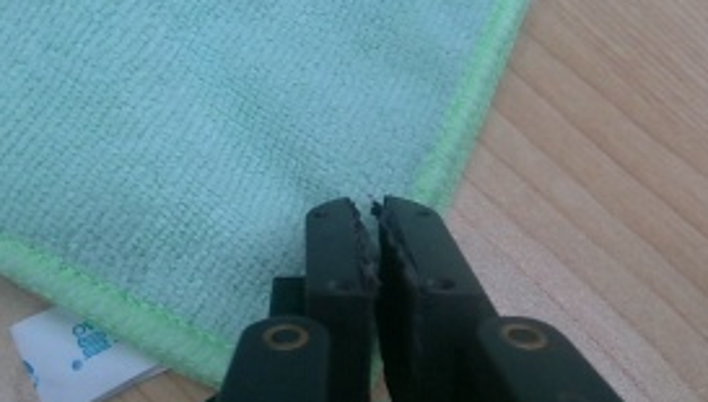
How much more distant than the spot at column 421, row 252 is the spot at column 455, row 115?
Approximately 3.6 centimetres.

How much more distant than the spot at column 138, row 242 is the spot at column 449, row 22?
Approximately 3.2 centimetres.

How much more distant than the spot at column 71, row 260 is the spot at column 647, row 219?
Approximately 3.3 centimetres.

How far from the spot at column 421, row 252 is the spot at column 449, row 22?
Approximately 6.8 centimetres.

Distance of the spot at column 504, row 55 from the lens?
Approximately 13.1 centimetres.

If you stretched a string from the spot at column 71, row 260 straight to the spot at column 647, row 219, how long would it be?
Approximately 11.8 centimetres.

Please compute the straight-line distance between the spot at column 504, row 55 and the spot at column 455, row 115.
Approximately 2.4 centimetres.

